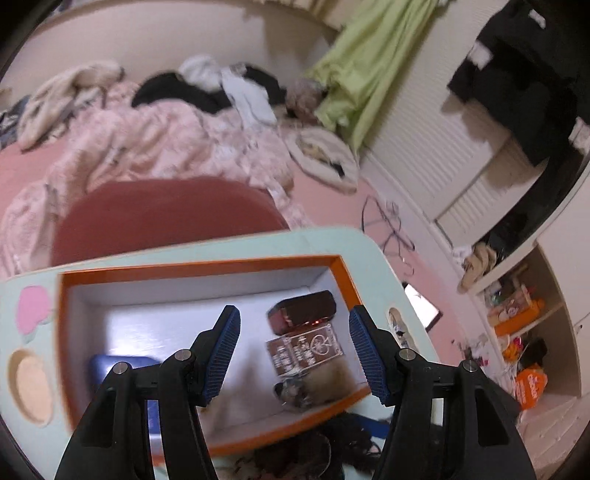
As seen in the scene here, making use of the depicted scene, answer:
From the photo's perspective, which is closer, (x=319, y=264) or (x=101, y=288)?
(x=101, y=288)

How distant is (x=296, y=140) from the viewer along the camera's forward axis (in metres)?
0.784

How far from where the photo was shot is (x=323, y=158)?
0.780 meters

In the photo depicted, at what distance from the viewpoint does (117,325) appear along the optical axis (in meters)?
0.145

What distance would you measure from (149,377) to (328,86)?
1050 millimetres

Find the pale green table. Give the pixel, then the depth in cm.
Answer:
(372, 255), 34.6 cm

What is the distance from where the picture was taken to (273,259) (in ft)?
0.588

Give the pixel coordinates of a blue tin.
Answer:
(111,363)

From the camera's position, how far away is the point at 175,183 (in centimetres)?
26.6

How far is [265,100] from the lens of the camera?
765mm

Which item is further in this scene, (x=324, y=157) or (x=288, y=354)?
(x=324, y=157)

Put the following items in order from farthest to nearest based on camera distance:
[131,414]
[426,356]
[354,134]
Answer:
[354,134] → [426,356] → [131,414]

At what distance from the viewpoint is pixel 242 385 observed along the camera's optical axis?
169 mm

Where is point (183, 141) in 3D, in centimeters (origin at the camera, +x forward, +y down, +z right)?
(38.0, -21.9, -22.2)

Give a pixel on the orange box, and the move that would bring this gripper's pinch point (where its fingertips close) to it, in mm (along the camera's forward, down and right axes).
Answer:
[342, 269], offset (76, -18, 45)

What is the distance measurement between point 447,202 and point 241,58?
111.0 cm

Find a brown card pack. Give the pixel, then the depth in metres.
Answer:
(305,349), 0.191 metres

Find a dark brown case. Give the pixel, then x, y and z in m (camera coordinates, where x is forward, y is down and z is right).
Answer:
[302, 308], at (0.192, 0.049, 0.007)

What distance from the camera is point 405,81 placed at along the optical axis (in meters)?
0.647

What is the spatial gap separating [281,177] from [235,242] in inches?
12.79

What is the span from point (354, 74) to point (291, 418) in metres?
0.971

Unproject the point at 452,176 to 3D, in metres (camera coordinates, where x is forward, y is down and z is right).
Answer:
(0.626, -0.261, 0.555)
